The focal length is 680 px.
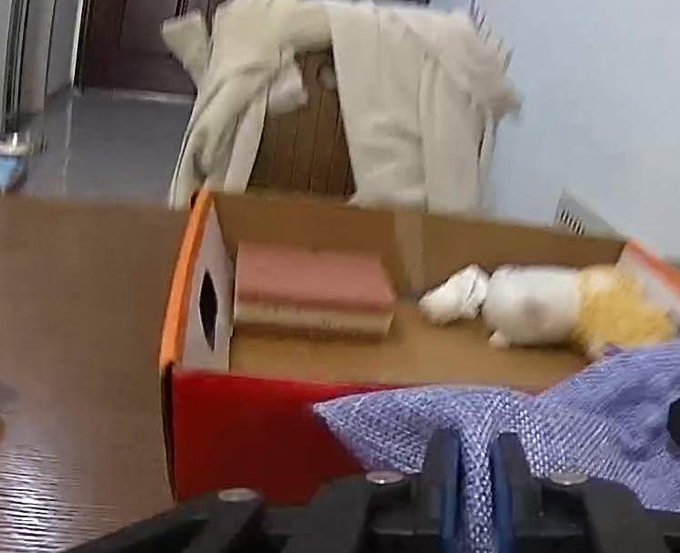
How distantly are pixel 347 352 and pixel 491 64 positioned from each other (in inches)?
32.01

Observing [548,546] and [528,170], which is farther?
[528,170]

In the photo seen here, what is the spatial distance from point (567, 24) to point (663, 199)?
0.67 meters

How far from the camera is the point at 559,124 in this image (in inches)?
63.91

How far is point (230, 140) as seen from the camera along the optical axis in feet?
3.41

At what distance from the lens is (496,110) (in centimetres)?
110.1

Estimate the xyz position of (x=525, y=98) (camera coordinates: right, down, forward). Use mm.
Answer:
(512, -509, 1832)

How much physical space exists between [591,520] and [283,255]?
0.38m

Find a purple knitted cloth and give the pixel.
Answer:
[573,402]

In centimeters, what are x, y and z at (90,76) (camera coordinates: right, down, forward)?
(-176.2, -134.5, 433.9)

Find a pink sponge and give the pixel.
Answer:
(313,288)

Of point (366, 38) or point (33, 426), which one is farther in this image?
point (366, 38)

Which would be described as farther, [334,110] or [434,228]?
[334,110]

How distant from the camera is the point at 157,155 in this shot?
3.30m

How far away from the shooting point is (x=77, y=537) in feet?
0.82

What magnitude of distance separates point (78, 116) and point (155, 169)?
43.24 inches

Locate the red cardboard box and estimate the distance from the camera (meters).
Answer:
(245, 430), 0.259 meters

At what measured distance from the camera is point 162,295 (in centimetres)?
44.9

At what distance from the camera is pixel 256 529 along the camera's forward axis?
9.2 cm

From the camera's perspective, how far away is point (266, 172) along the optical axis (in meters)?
1.09
